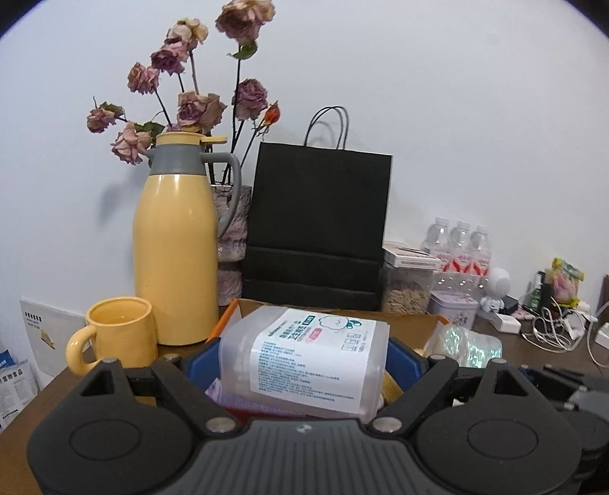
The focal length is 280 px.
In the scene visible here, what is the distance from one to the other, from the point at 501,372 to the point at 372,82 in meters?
0.664

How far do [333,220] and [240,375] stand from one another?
1.388 feet

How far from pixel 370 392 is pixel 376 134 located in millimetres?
601

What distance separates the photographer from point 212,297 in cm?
42.7

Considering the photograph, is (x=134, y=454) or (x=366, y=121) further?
(x=366, y=121)

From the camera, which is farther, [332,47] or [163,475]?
[332,47]

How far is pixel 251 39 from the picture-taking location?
11.35 inches

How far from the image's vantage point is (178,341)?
1.264ft

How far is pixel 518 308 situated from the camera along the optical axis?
2.139 ft

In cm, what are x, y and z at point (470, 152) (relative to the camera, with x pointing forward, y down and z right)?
(57.1, -30.6, 41.1)

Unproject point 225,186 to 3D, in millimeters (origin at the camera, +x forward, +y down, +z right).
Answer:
(482, -160, -145)

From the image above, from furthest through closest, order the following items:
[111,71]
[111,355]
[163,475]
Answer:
[111,71], [111,355], [163,475]

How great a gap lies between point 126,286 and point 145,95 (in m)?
0.512

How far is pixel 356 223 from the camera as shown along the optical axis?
51.0cm

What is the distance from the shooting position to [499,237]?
62.7 centimetres

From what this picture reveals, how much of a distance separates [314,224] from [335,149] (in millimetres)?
147

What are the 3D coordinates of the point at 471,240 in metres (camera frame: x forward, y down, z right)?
(0.617, -0.088, 0.416)

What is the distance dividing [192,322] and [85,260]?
21.47 inches

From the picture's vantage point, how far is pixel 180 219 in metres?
0.353

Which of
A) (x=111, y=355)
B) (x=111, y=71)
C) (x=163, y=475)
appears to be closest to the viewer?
(x=163, y=475)

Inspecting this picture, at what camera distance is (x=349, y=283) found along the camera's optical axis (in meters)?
0.539

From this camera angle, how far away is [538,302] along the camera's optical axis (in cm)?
61.9

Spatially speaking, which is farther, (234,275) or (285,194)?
(234,275)
